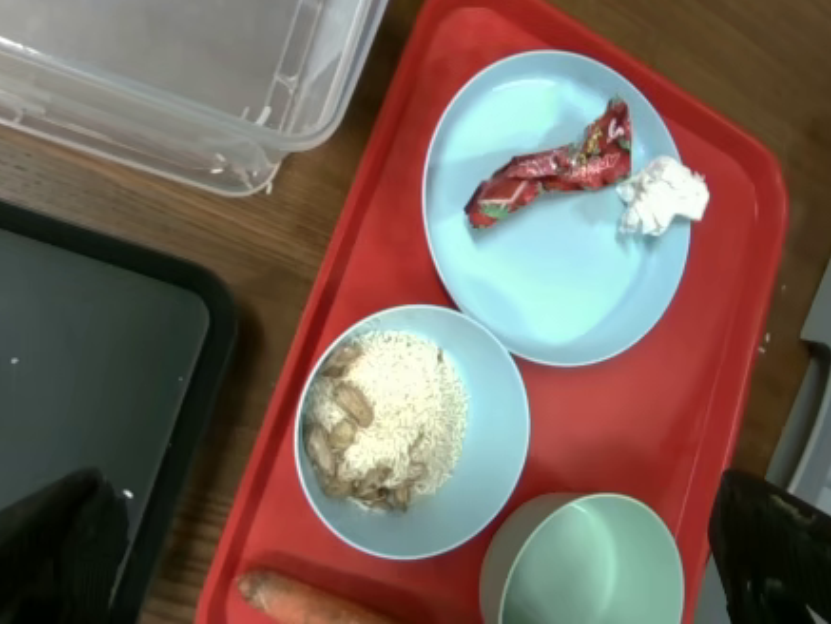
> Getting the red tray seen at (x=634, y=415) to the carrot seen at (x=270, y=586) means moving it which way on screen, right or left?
left
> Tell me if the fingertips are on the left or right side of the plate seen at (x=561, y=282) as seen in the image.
left
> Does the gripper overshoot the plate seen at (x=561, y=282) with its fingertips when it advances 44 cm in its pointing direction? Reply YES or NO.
YES
